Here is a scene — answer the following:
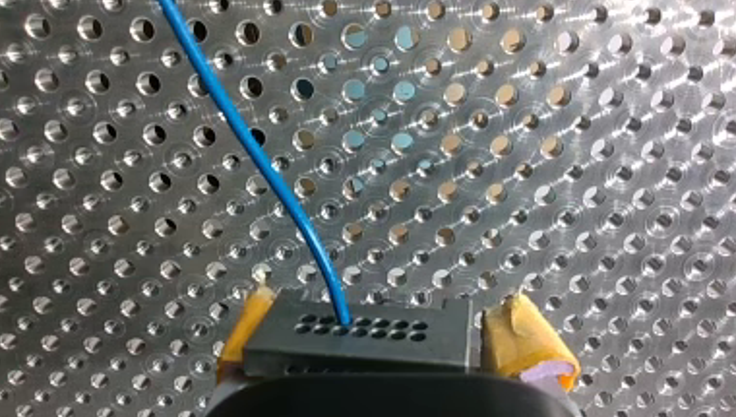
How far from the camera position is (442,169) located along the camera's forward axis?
0.242 metres

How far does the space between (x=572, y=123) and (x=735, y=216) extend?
82 millimetres

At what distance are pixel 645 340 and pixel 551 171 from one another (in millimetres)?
95

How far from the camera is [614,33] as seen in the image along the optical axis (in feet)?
0.727

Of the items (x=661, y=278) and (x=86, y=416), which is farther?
(x=86, y=416)

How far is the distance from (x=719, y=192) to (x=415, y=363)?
19.9 centimetres

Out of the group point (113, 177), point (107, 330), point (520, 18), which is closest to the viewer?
point (520, 18)

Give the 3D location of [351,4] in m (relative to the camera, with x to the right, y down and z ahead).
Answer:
(-0.006, -0.076, 0.222)

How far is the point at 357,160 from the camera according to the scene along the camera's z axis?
242 millimetres

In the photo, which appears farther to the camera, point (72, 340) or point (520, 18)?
point (72, 340)

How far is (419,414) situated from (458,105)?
175mm

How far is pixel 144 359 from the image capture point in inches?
10.94

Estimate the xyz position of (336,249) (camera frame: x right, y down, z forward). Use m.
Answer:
(-0.014, 0.018, 0.256)

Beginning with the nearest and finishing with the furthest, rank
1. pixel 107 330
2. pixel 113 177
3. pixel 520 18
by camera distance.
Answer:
pixel 520 18
pixel 113 177
pixel 107 330

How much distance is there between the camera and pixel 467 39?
8.84 inches

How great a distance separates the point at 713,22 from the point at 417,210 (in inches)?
5.22

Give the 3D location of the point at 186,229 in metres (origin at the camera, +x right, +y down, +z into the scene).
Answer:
(-0.078, 0.009, 0.255)

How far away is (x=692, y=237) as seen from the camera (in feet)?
0.811

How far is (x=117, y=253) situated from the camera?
260mm

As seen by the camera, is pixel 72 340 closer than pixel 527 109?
No

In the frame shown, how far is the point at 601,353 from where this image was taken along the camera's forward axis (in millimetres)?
268

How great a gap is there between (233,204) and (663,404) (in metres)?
0.223

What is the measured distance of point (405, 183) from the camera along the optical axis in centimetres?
24.5
